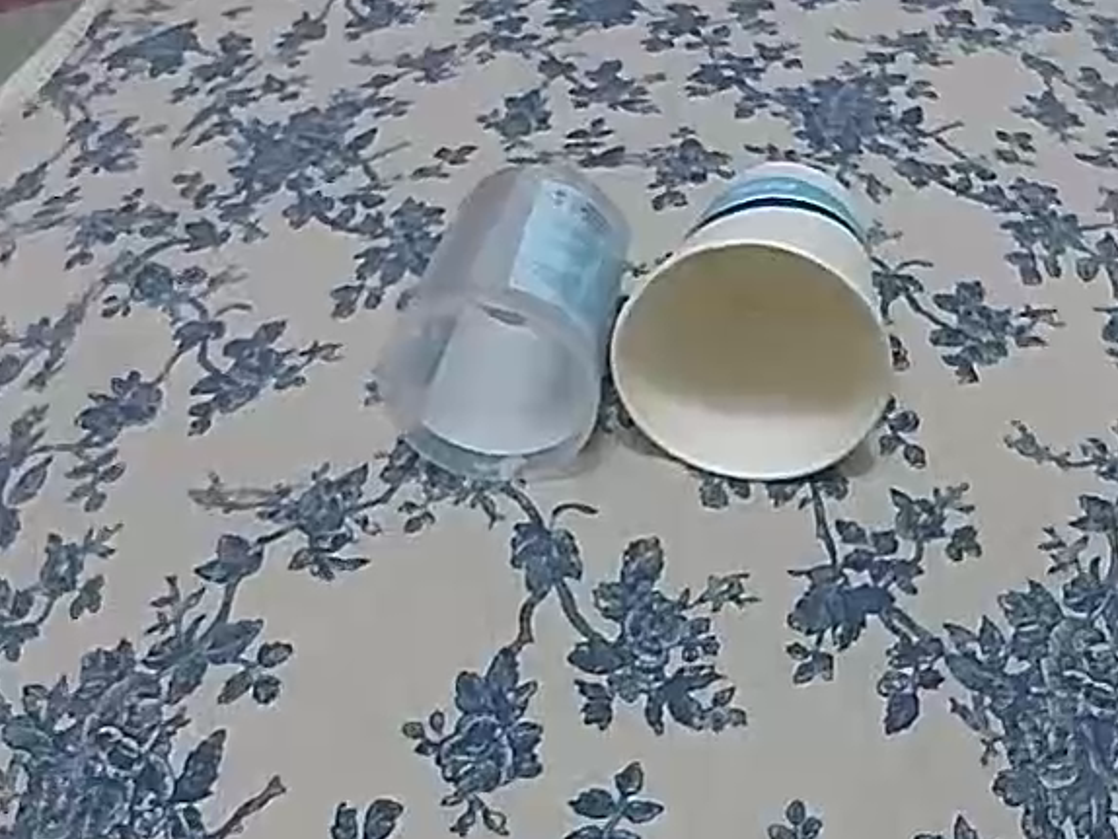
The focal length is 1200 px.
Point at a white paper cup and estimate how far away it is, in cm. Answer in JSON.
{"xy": [746, 355], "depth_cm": 30.5}
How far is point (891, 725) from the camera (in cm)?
26.7
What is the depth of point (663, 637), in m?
0.285
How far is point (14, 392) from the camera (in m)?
0.349
